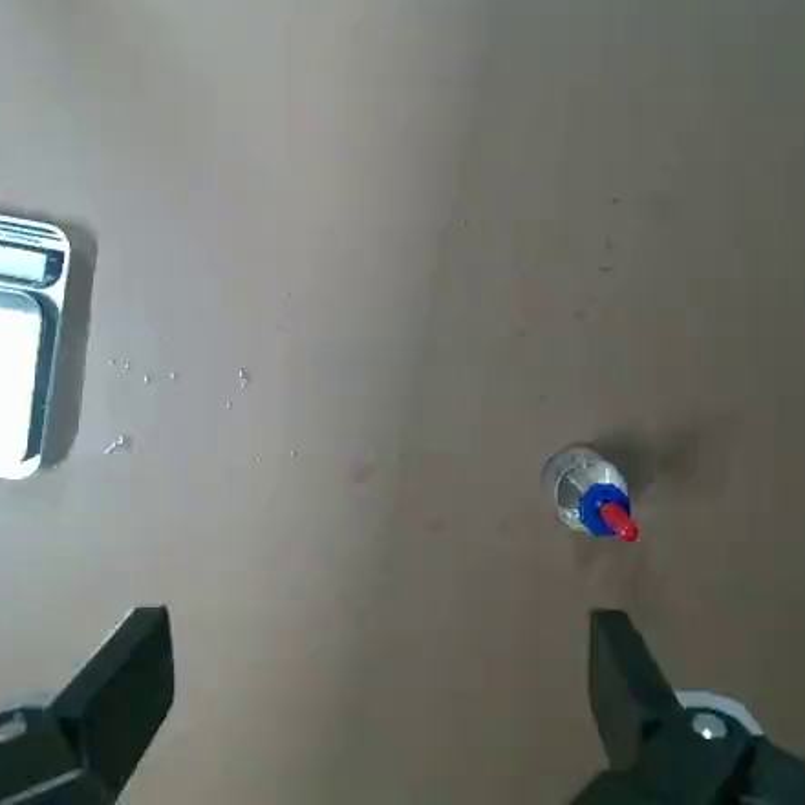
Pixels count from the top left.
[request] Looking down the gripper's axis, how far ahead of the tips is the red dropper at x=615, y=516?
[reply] about 31.7 cm
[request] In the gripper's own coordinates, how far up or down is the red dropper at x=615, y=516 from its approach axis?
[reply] 8.3 cm down
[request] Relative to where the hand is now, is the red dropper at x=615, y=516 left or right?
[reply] right
